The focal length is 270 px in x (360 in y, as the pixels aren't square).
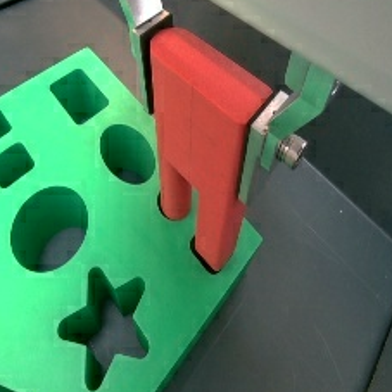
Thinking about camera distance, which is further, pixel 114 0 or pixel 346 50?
pixel 114 0

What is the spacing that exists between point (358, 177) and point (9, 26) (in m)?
0.447

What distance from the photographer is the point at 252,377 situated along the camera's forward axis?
0.684ft

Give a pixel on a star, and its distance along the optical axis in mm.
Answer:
(114,325), 207 mm

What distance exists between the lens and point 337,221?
0.279 metres

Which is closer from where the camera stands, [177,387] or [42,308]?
[42,308]

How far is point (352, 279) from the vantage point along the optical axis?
255 millimetres

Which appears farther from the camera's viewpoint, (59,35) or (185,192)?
(59,35)

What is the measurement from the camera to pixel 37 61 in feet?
1.066

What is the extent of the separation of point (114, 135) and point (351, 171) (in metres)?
0.239

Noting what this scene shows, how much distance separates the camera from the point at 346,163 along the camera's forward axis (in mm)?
283

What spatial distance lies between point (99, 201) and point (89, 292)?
0.052m

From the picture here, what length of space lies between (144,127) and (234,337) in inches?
6.06

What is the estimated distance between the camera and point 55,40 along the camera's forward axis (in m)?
0.346

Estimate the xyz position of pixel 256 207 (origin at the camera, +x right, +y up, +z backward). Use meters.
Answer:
(0.061, -0.009, -0.274)

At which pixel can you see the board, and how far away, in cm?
[42,304], 16.5 cm

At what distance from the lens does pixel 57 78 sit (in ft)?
0.822

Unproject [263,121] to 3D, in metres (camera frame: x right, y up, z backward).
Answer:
(0.026, 0.022, -0.107)

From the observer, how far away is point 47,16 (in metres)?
0.365
